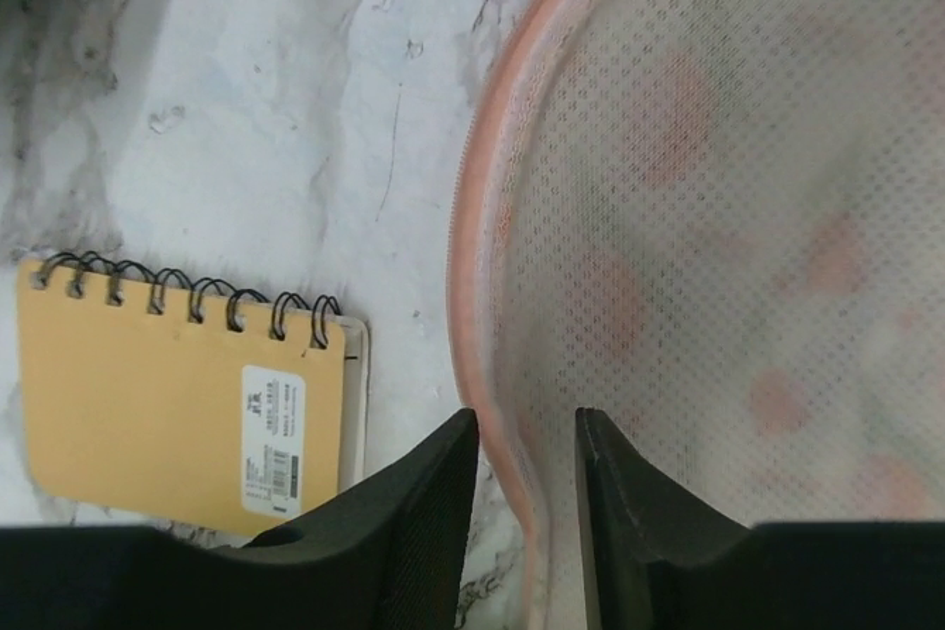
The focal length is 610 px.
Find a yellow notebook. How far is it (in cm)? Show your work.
Location: (195, 381)
Opposite edges: (22, 368), (365, 430)
Apparent span = sqrt((365 - 22)^2 + (430 - 368)^2) = 349 px
Physical span: about 10.7 cm
Depth = focal length * physical span / apparent span = 610 * 10.7 / 349 = 18.7 cm
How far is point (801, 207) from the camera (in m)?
0.158
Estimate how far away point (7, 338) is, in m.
0.199
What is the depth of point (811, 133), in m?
0.150
